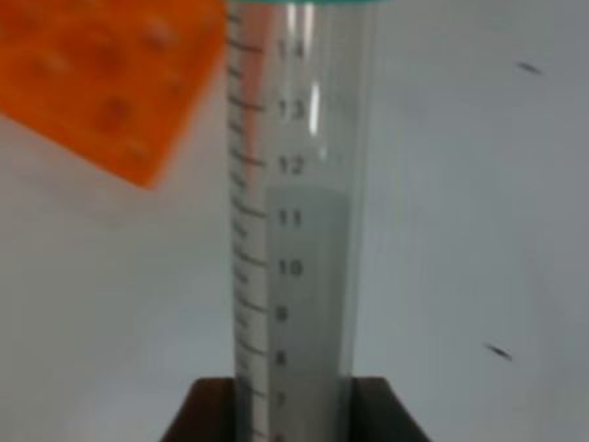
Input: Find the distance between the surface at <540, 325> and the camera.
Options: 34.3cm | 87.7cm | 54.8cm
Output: 34.3cm
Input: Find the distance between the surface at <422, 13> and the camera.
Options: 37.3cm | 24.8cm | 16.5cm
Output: 37.3cm
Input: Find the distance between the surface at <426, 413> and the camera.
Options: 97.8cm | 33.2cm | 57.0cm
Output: 33.2cm
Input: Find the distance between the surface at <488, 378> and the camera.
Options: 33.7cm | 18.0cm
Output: 33.7cm
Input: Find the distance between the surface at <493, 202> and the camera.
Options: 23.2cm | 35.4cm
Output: 35.4cm
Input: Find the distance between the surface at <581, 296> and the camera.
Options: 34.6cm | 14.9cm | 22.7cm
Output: 34.6cm
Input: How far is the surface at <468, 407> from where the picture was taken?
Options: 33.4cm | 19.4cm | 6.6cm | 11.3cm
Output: 33.4cm
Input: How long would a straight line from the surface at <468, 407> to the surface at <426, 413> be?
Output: 1.8cm
